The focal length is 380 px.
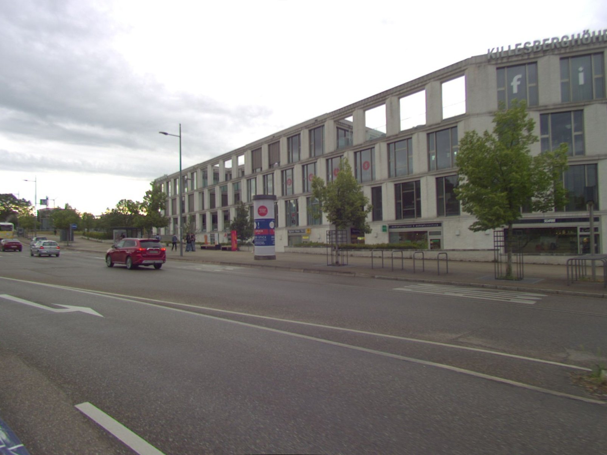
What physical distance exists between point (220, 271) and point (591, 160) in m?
27.5

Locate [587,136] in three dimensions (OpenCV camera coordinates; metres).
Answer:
(20.54, -6.44, 28.48)

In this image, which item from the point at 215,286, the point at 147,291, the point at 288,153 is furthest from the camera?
the point at 288,153

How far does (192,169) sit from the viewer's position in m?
70.4

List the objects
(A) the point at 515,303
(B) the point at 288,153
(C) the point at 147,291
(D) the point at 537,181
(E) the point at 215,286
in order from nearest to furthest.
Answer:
(A) the point at 515,303 → (C) the point at 147,291 → (E) the point at 215,286 → (D) the point at 537,181 → (B) the point at 288,153

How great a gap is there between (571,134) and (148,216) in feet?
115

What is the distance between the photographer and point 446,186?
107 feet

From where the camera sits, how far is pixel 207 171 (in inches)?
2762

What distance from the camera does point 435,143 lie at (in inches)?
1313

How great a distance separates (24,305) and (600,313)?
41.9ft

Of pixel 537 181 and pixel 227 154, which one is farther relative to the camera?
pixel 227 154

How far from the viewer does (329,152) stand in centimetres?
4263

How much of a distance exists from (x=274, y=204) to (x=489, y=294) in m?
15.4

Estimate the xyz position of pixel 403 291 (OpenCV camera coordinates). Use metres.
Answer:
(3.18, 1.98, 12.27)

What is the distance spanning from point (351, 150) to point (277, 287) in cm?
2974

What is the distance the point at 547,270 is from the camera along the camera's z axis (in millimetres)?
18698

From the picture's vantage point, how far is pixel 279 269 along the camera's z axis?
1981 centimetres

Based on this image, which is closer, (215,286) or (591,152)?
(215,286)

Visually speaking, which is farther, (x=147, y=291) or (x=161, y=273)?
(x=161, y=273)

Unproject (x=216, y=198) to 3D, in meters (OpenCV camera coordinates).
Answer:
(-14.71, -4.74, 62.91)

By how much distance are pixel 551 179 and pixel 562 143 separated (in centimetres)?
128

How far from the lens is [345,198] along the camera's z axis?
759 inches

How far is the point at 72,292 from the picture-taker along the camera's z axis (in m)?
10.4
